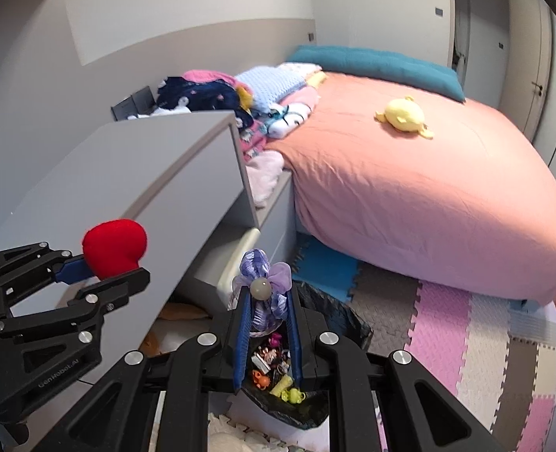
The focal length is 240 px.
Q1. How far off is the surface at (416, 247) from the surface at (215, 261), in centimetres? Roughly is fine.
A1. Roughly 69 centimetres in a straight line.

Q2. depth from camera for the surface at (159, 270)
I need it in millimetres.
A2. Somewhere near 324 millimetres.

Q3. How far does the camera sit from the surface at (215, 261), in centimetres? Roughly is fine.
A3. I'd estimate 58 centimetres.

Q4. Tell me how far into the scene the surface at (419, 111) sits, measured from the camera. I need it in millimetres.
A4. Its depth is about 815 millimetres.

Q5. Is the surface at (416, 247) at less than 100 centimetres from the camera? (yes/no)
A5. Yes

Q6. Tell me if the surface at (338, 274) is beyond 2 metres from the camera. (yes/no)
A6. No

